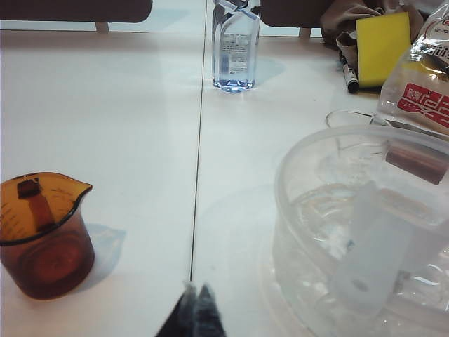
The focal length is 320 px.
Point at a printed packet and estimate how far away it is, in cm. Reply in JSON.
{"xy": [428, 77], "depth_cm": 33.2}
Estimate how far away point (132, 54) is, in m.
0.55
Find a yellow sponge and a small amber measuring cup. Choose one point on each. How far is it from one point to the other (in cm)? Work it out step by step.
Yellow sponge: at (382, 46), depth ≈ 44.8 cm
Small amber measuring cup: at (43, 234), depth ≈ 16.9 cm
Difference in the image plane ≈ 37.3 cm
Depth difference = 44.8 − 16.9 = 27.9 cm
Distance = √(difference in the image plane² + depth difference²) = √(37.3² + 27.9²) = 46.6 cm
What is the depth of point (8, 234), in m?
0.20
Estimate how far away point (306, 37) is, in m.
0.65
